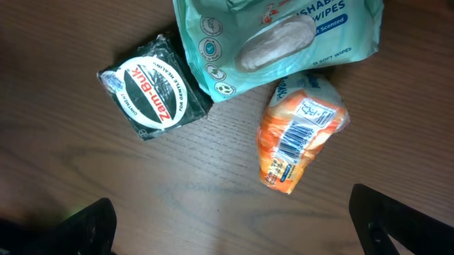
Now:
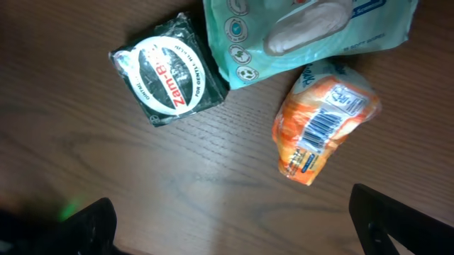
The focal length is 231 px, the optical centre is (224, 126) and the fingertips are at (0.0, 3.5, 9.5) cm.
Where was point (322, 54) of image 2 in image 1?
[293, 69]
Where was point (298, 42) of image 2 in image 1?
[269, 59]
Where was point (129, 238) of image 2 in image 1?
[129, 246]
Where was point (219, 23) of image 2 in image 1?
[194, 43]
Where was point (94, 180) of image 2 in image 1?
[93, 190]
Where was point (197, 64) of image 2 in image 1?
[179, 80]
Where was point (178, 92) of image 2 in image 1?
[163, 107]
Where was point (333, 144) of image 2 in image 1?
[308, 154]
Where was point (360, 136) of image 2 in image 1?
[343, 143]
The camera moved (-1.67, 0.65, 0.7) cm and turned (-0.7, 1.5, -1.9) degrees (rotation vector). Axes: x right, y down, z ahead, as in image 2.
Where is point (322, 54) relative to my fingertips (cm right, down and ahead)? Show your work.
Match in image 1: (293, 69)
Lens distortion: small
Without the rotation = (293, 69) rotated by (0.7, -1.5, 1.9) degrees = (289, 69)
Disparity in x = 289 − 322 = -33 px
Pixels from centre = 289 − 224 = 65 px
Depth = (focal length × move right − pixels from centre × move ahead) / disparity = (231 × (-1.67) − 65 × 0.7) / (-33) = (-385.77 − 45.5) / (-33) = -431.27 / (-33) = 13.1 cm
Right of the camera = (x − centre x) × depth / focal length = (322 − 224) × 13.1 / 231 = 5.6 cm
Down from the camera = (y − centre y) × depth / focal length = (54 − 126) × 13.1 / 231 = -4.1 cm
Offset = (right, down, depth) − fingertips = (5.6, -4.1, 13.1) − (0.0, 3.5, 9.5) = (5.6, -7.6, 3.6) cm
Between the fingers? no
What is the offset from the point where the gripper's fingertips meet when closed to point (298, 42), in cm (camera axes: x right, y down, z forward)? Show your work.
Match in image 1: (269, 59)
Lens distortion: small
Without the rotation = (269, 59) rotated by (0.7, -1.5, 1.9) degrees = (265, 58)
Disparity in x = 265 − 298 = -33 px
Pixels from centre = 265 − 224 = 41 px
Depth = (focal length × move right − pixels from centre × move ahead) / disparity = (231 × (-1.67) − 41 × 0.7) / (-33) = (-385.77 − 28.7) / (-33) = -414.47 / (-33) = 12.6 cm
Right of the camera = (x − centre x) × depth / focal length = (298 − 224) × 12.6 / 231 = 4.0 cm
Down from the camera = (y − centre y) × depth / focal length = (42 − 126) × 12.6 / 231 = -4.6 cm
Offset = (right, down, depth) − fingertips = (4.0, -4.6, 12.6) − (0.0, 3.5, 9.5) = (4.0, -8.1, 3.1) cm
Between the fingers? no
